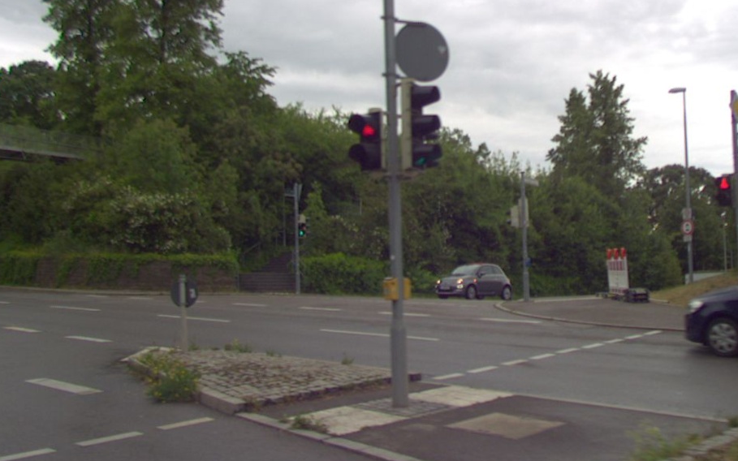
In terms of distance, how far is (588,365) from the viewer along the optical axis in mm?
10297

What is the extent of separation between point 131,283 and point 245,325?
15.8m

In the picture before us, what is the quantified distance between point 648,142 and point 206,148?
93.4 ft

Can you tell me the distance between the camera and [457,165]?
44761 millimetres

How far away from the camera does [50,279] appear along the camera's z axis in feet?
112

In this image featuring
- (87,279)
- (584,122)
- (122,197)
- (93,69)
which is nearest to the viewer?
(87,279)

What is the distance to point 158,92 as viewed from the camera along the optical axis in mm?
41111

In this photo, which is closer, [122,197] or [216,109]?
[122,197]

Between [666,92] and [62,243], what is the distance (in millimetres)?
25095

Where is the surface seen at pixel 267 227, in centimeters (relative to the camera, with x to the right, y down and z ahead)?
(-474, -14, 3918)

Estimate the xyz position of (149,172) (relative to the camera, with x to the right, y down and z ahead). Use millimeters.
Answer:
(-9386, -2452, 36310)

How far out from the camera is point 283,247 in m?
41.6

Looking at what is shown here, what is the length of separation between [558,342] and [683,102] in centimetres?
2094

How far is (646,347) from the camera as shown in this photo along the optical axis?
11.8 metres

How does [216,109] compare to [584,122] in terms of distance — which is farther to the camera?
[584,122]

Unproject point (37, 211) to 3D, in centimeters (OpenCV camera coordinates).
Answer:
(-1500, -84, 3875)

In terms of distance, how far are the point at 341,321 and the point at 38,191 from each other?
86.4 ft

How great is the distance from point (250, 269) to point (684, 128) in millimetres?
20175

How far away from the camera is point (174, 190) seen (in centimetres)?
3430

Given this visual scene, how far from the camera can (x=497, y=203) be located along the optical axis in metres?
45.9

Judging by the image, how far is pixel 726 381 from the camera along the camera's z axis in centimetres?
876

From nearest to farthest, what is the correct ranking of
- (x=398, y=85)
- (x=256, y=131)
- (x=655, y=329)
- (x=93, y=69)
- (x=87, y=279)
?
(x=398, y=85)
(x=655, y=329)
(x=87, y=279)
(x=256, y=131)
(x=93, y=69)

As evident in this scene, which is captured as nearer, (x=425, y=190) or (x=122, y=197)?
(x=122, y=197)
